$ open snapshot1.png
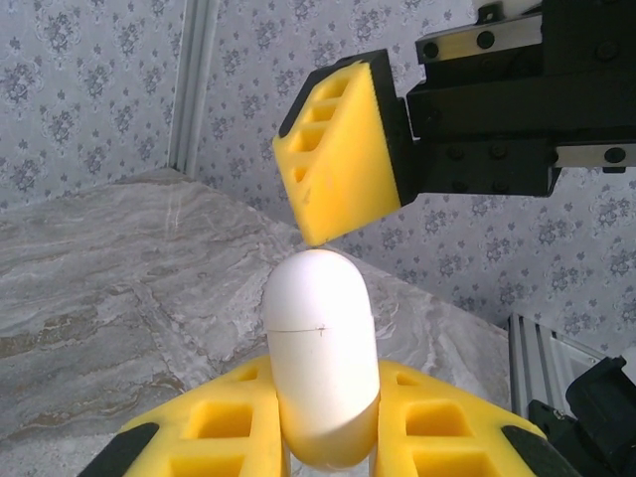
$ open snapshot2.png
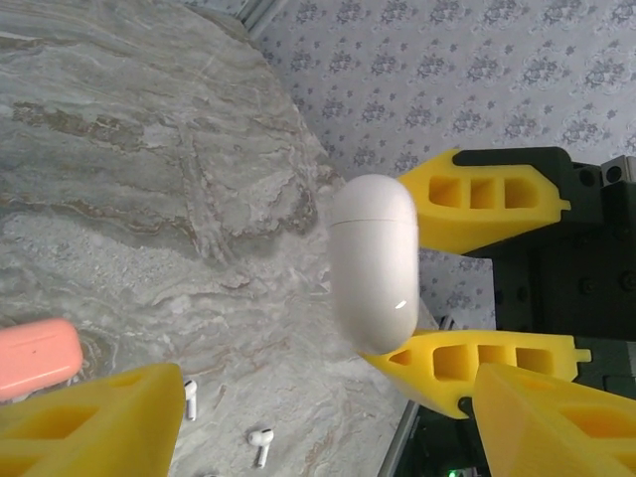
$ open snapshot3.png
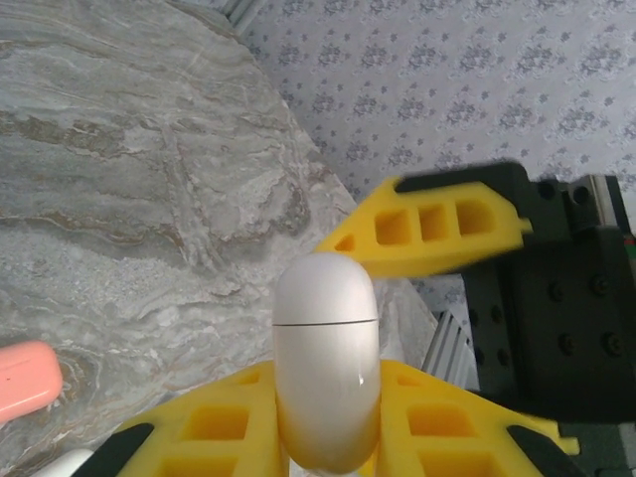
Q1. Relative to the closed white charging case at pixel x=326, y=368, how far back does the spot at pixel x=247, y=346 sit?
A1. 333 mm

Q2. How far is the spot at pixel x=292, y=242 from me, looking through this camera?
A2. 538 mm

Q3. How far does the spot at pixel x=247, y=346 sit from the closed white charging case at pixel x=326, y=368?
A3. 353 mm

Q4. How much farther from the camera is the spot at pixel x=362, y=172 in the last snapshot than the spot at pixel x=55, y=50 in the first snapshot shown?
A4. 257 mm

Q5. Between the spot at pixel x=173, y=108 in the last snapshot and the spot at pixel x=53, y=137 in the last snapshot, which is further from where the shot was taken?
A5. The spot at pixel x=173, y=108 in the last snapshot

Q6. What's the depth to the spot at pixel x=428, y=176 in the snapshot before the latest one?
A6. 132 mm

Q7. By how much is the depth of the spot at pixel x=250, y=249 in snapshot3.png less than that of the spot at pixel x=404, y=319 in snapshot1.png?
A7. 118 mm

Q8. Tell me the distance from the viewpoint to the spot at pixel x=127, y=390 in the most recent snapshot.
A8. 300 mm

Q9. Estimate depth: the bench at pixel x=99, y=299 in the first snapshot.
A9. 444 mm

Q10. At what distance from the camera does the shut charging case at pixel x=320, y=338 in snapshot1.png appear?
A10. 68 mm

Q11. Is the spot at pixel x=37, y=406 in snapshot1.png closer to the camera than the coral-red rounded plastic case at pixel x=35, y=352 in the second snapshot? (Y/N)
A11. N

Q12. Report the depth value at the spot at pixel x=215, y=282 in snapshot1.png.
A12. 530 mm

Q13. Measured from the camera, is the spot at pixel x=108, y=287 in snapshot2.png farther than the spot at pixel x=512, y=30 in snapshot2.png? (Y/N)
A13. N

